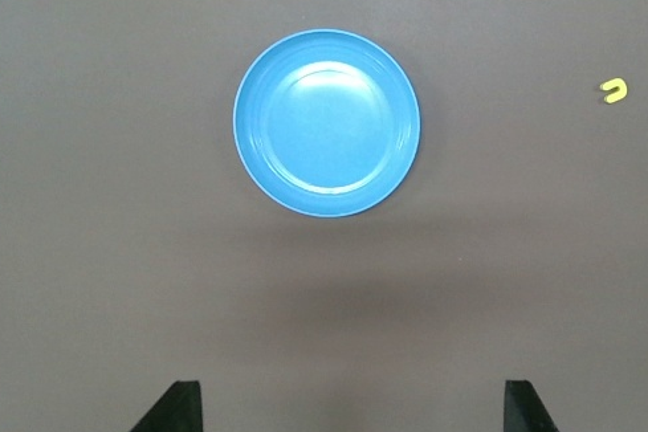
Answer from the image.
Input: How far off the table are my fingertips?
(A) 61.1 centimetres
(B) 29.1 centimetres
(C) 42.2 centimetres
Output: (C)
